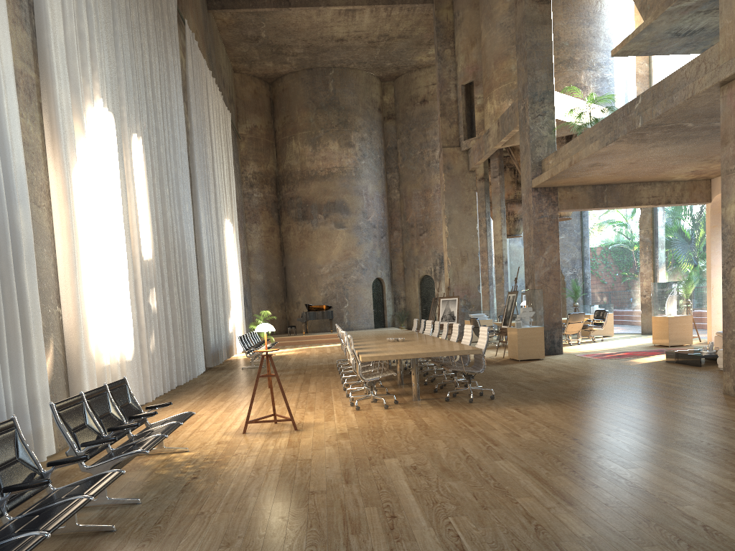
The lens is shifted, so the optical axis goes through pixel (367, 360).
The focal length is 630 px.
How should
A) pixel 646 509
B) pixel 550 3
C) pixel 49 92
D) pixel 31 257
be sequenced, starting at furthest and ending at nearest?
pixel 550 3 → pixel 49 92 → pixel 31 257 → pixel 646 509

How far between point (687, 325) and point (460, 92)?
10879 mm

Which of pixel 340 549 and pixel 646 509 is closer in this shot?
pixel 340 549

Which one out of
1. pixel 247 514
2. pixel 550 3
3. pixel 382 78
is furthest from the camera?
pixel 382 78

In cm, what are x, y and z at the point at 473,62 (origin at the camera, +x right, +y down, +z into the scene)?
(339, -956, 2019)

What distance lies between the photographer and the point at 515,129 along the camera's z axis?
16234mm

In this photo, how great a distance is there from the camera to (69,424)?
4.95m

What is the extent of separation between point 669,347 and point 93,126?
12859 millimetres

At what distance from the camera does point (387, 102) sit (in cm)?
2897

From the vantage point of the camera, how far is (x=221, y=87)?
22.5m

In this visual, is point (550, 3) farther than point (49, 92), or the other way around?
point (550, 3)

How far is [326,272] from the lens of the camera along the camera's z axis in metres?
27.5

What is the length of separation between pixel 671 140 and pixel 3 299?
10.1 m

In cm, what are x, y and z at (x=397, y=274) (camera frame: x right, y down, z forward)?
(140, -406, 2966)

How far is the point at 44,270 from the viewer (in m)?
7.00

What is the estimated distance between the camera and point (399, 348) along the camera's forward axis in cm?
931

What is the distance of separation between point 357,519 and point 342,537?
0.32 metres

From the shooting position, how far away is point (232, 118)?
995 inches

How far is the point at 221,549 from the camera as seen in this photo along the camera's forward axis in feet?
12.6

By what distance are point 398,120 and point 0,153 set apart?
2510 cm

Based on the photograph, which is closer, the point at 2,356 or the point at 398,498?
the point at 398,498

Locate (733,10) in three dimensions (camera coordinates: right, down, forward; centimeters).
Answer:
(435, -417, 751)

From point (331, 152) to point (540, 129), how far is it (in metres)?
14.4
